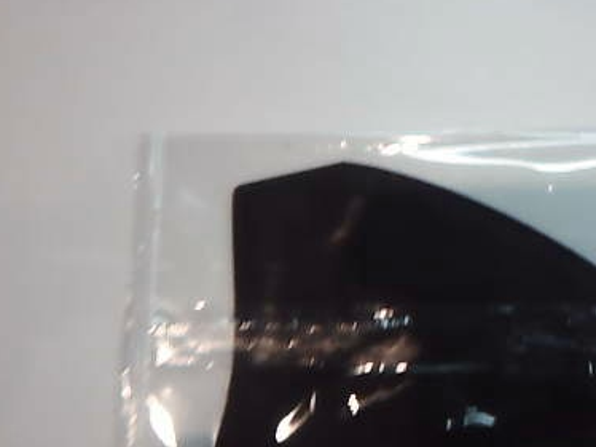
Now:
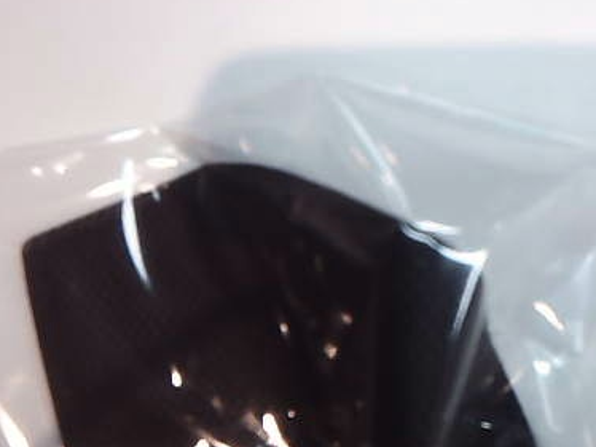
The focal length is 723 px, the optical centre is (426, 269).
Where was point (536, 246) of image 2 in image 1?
[586, 179]
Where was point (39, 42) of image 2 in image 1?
[328, 69]
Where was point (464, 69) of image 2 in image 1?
[549, 86]
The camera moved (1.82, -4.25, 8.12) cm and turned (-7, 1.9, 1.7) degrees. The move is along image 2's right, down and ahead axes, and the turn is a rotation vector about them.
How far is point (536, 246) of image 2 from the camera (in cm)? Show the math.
Same point in image 1: (586, 179)
Lens distortion: small
With the camera's turn undone = (586, 179) rotated by (7, -1.9, -1.7) degrees = (560, 84)
Shift in y = 84 - 246 = -162 px
Pixels from centre = 84 - 269 = -185 px
Depth = (focal length × move down - pixels from centre × move ahead) / shift = (723 × (-4.25) - (-185) × 8.12) / (-162) = (-3072.75 - (-1502.2)) / (-162) = -1570.55 / (-162) = 9.7 cm
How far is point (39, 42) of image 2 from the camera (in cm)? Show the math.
Same point in image 1: (328, 69)
Lens distortion: small
With the camera's turn undone = (328, 69) rotated by (7, -1.9, -1.7) degrees = (291, -28)
Shift in x = 291 - 39 = 252 px
Pixels from centre = 291 - 426 = -135 px
Depth = (focal length × move right - pixels from centre × move ahead) / shift = (723 × 1.82 - (-135) × 8.12) / 252 = (1315.86 - (-1096.2)) / 252 = 2412.06 / 252 = 9.6 cm
